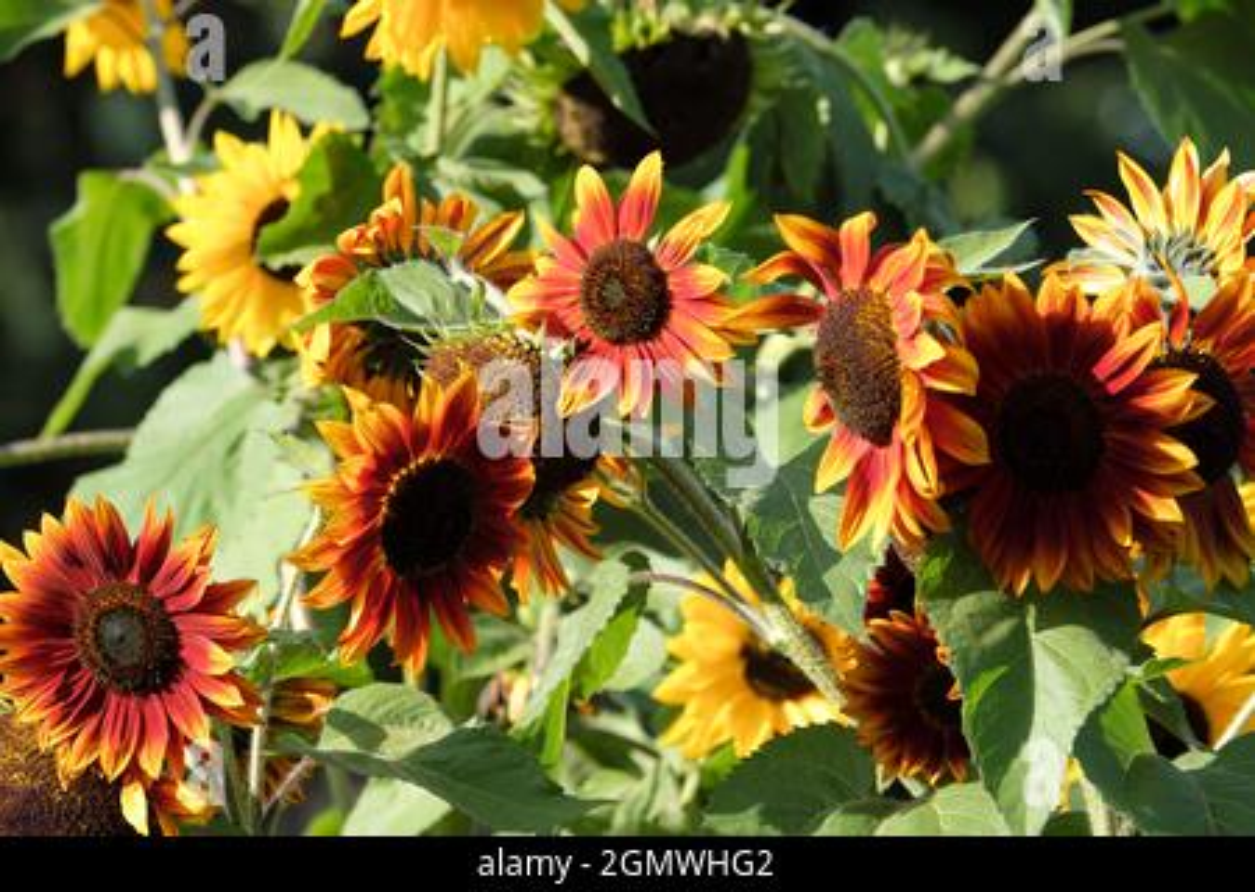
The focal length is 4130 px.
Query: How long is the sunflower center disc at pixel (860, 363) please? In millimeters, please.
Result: around 53 millimeters
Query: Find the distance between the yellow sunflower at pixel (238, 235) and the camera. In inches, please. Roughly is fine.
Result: The yellow sunflower at pixel (238, 235) sits about 74 inches away.
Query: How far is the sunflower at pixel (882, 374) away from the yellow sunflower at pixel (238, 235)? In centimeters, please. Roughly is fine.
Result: That's roughly 56 centimeters.
